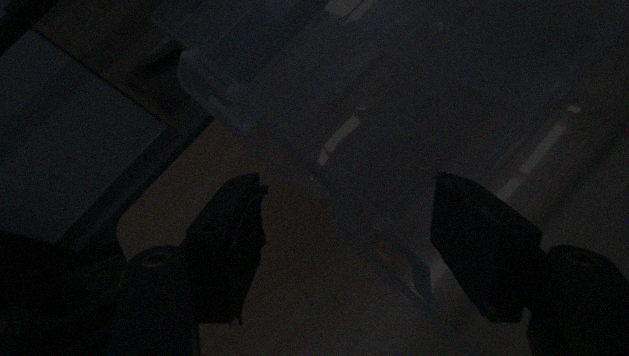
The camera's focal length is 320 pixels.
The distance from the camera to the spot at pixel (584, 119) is 0.271 m.
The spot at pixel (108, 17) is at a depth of 1.071 m.
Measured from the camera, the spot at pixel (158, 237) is 0.403 m away.
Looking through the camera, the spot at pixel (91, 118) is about 1.165 m away.
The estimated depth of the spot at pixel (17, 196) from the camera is 1.147 m.
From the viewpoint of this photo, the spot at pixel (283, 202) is 0.354 m away.
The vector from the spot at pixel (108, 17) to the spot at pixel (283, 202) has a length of 1.124 m.
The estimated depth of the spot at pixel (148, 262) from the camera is 0.067 m.
